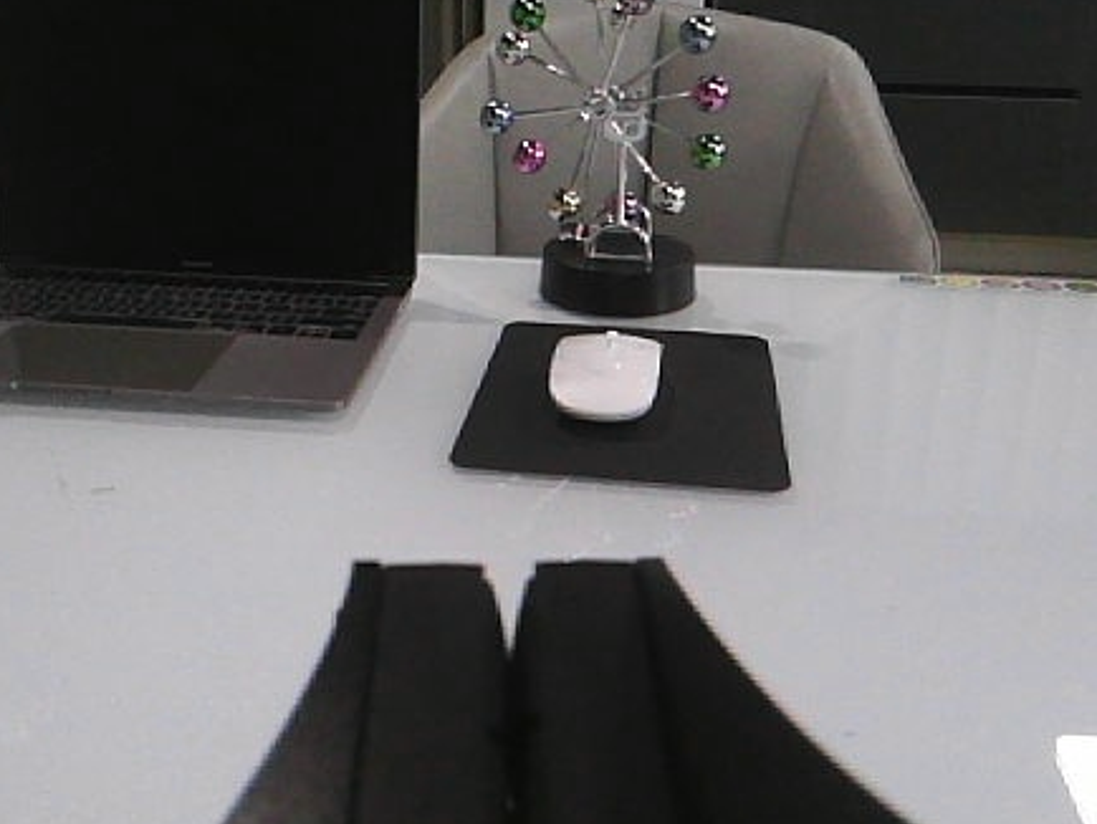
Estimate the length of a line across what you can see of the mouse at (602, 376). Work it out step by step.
True span ≈ 5.7 cm
Edges: (549, 376), (658, 376)
Span in the image = 658 − 549 = 109 px
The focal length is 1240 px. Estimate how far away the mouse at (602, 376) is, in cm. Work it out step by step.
Depth = focal length × true span / span in the image = 1240 × 5.7 / 109 = 64.8 cm
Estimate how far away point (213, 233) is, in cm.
85.1
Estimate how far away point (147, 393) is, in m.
0.666
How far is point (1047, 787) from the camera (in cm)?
40.1
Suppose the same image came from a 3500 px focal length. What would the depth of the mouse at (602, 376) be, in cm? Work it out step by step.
Depth = focal length × true span / span in the image = 3500 × 5.7 / 109 = 183.0 cm
